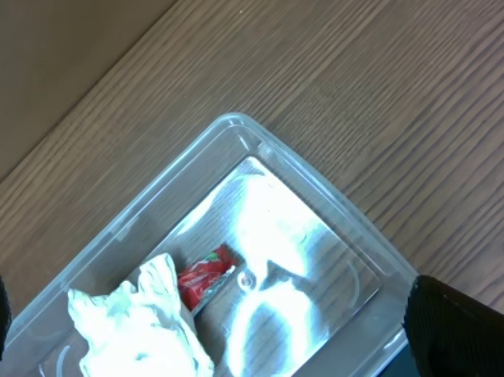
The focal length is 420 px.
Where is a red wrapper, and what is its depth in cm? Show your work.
Pixel: (204, 273)
Endpoints: (181, 297), (229, 249)
Span in pixels = sqrt((229 - 181)^2 + (297 - 249)^2) = 68 px
Real span ≈ 5.8 cm
Depth = focal length * real span / span in pixels = 420 * 5.8 / 68 = 35.8 cm
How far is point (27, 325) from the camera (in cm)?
30.9
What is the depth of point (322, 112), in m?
0.385
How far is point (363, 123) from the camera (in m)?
0.373
